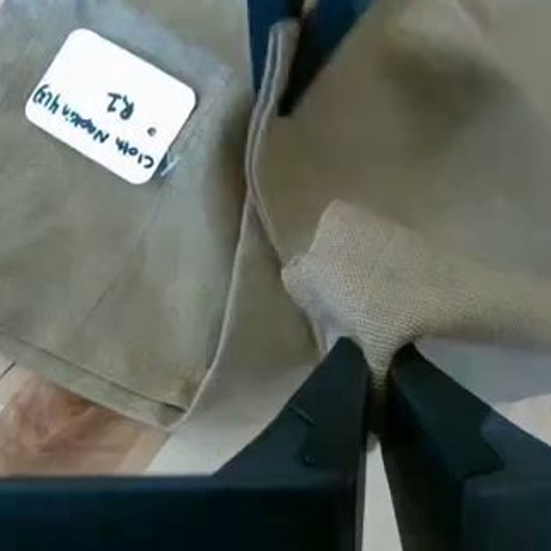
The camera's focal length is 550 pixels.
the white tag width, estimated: 0.047 metres
